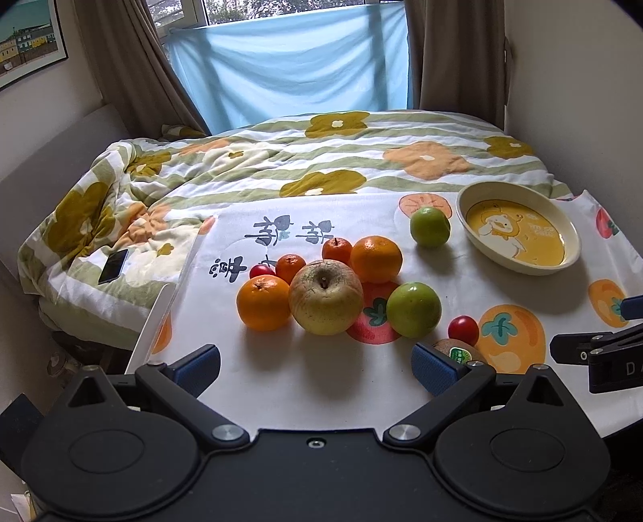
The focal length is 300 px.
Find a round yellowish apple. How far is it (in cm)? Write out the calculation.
Pixel: (326, 297)
Opposite edges: (325, 259), (325, 335)
Span in the image = 335 - 259 = 76 px
Physical span: about 7.2 cm
Depth = focal length * physical span / span in the image = 300 * 7.2 / 76 = 28.4 cm
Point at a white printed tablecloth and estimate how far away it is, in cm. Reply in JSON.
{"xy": [322, 374], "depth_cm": 27.8}
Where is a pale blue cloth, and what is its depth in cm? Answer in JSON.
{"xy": [297, 68], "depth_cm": 133.1}
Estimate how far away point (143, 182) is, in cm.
99.4
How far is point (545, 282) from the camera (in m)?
0.303
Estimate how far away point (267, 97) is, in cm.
145.2
